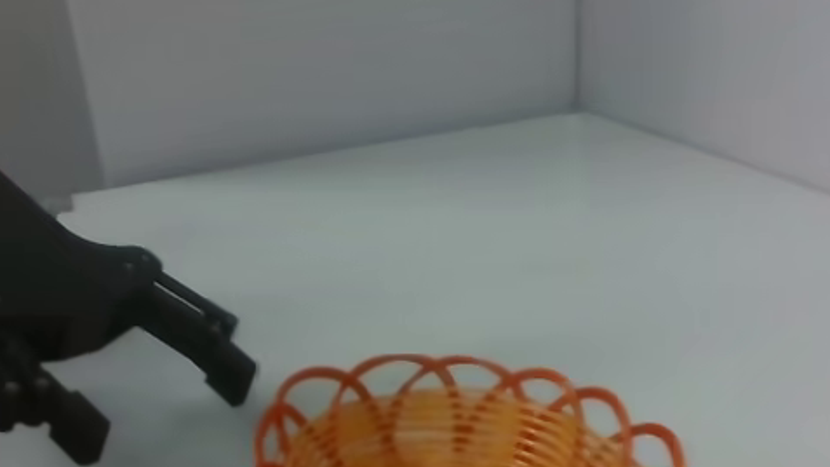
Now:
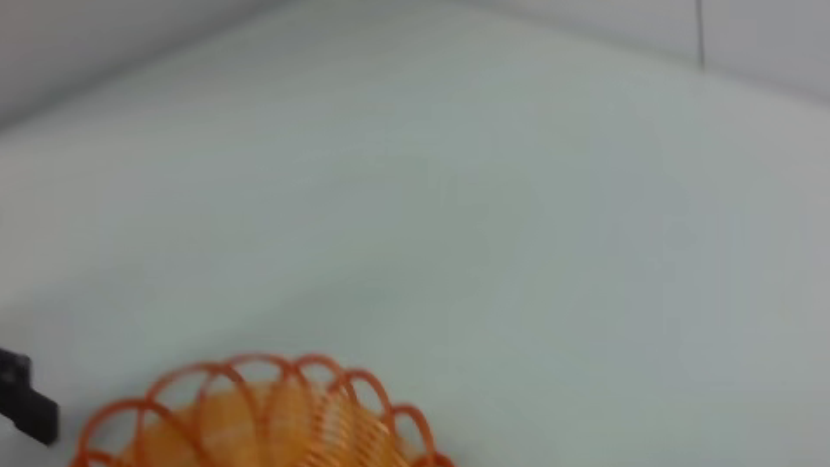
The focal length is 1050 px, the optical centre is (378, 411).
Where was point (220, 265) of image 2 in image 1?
[417, 310]
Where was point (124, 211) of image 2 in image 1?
[323, 253]
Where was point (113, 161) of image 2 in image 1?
[318, 214]
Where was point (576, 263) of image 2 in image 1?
[813, 374]
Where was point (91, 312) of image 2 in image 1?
[278, 324]
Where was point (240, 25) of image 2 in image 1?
[457, 138]
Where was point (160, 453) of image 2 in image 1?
[351, 435]
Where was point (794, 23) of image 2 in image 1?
out of view
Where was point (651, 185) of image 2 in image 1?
out of view
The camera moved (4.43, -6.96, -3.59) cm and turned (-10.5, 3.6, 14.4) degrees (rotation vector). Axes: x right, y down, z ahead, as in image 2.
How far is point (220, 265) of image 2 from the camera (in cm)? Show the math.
Match in image 1: (417, 310)
Lens distortion: small
Without the rotation = (417, 310) rotated by (10.5, -3.6, -14.4) degrees = (300, 114)
Parallax in y = 114 - 265 = -151 px
Pixels from centre = 114 - 411 = -297 px
Depth = (focal length * move down - pixels from centre * move ahead) / parallax = (1050 * (-6.96) - (-297) * (-3.59)) / (-151) = (-7308 - 1066.23) / (-151) = -8374.23 / (-151) = 55.5 cm
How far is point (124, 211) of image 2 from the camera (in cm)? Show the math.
Match in image 1: (323, 253)
Lens distortion: small
Without the rotation = (323, 253) rotated by (10.5, -3.6, -14.4) degrees = (189, 77)
Parallax in y = 77 - 211 = -134 px
Pixels from centre = 77 - 411 = -334 px
Depth = (focal length * move down - pixels from centre * move ahead) / parallax = (1050 * (-6.96) - (-334) * (-3.59)) / (-134) = (-7308 - 1199.06) / (-134) = -8507.06 / (-134) = 63.5 cm
